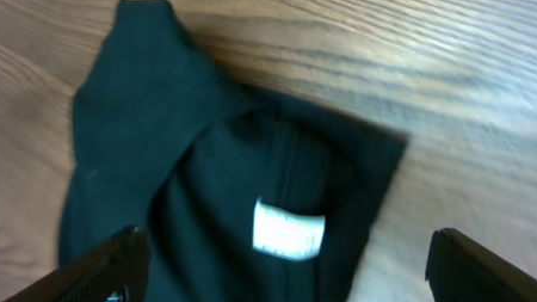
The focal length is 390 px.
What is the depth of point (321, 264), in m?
0.21
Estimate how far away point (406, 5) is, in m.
0.24
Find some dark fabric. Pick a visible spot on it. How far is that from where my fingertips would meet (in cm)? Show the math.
Where the fingertips would meet: pixel (286, 248), depth: about 9.5 cm
Dark fabric: pixel (197, 143), depth: about 19.2 cm
Forward = object depth - fingertip depth = 19.2 - 9.5 = 9.7 cm
Right of the fingertips: about -4.4 cm
Down from the fingertips: about -1.6 cm
Distance = sqrt(forward^2 + right^2 + down^2) = sqrt(9.7^2 + (-4.4)^2 + (-1.6)^2) = 10.8 cm
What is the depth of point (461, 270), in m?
0.08
